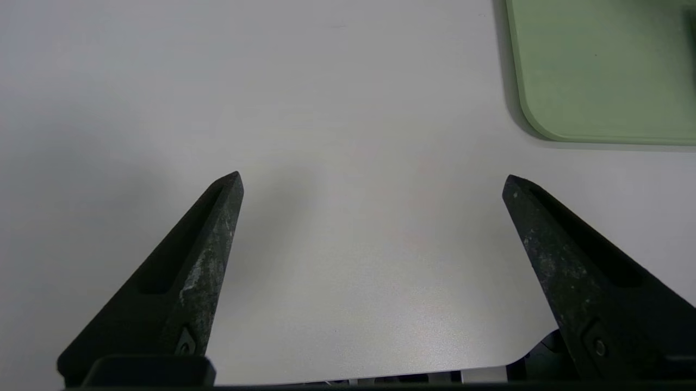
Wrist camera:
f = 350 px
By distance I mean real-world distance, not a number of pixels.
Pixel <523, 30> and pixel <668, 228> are 20.5 centimetres apart.
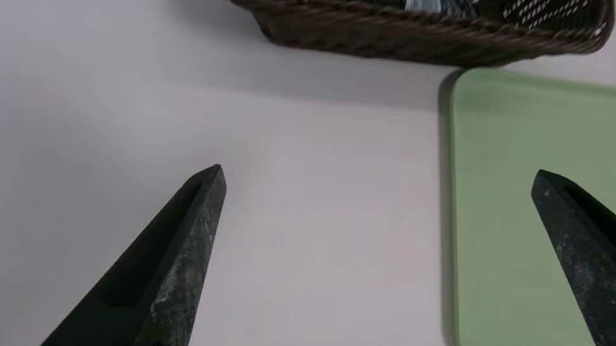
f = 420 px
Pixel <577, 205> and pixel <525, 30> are 23.8 centimetres apart.
